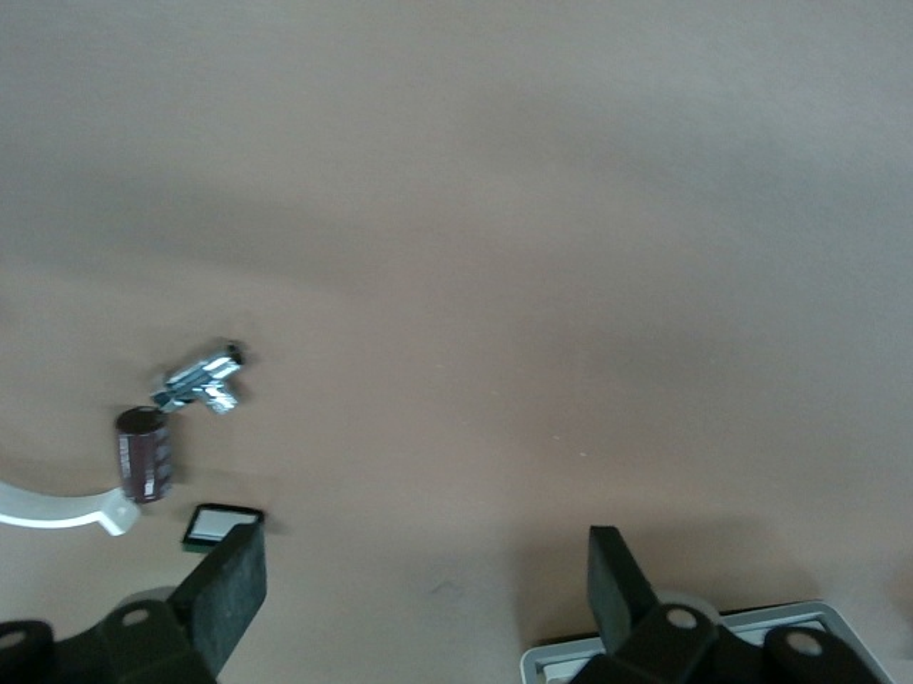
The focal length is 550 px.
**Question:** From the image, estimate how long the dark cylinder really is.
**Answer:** approx. 66 millimetres

